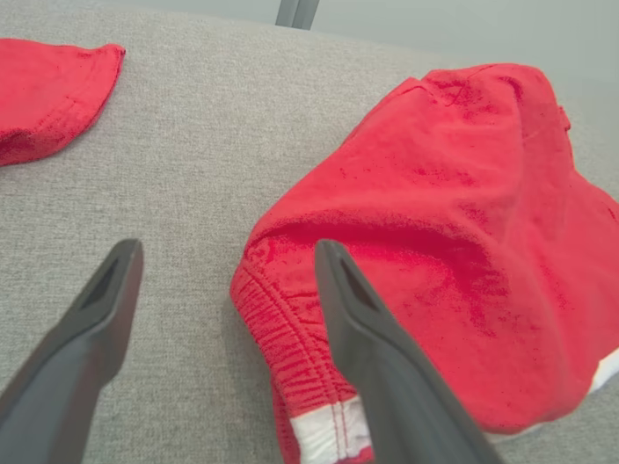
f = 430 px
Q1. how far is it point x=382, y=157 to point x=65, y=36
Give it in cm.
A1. 24.1cm

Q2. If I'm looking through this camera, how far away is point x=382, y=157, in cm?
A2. 19.4cm

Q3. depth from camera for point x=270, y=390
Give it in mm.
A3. 165mm

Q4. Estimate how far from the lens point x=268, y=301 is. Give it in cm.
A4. 15.2cm

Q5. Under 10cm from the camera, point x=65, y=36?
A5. no

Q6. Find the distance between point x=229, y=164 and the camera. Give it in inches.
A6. 9.1in

